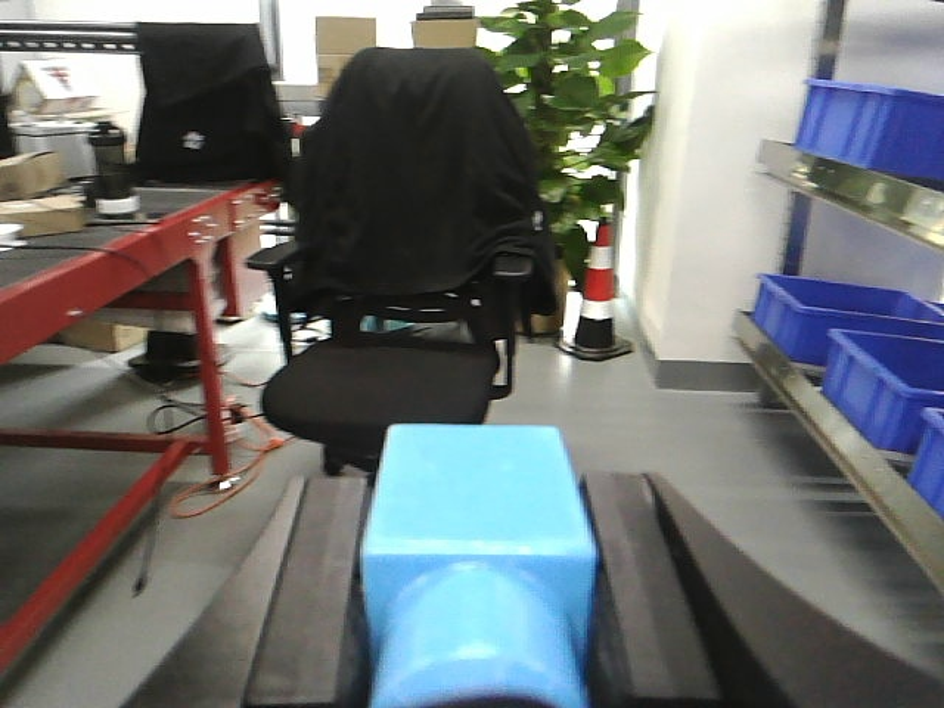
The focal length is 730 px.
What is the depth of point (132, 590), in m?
1.635
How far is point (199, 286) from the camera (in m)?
1.814
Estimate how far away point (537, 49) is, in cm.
272.6
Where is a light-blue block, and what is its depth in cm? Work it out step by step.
Pixel: (475, 494)
Opposite edges: (360, 566), (598, 566)
Span in the image = 598 - 360 = 238 px
Real span: about 2.9 cm
Depth = focal length * real span / span in the image = 730 * 2.9 / 238 = 8.9 cm
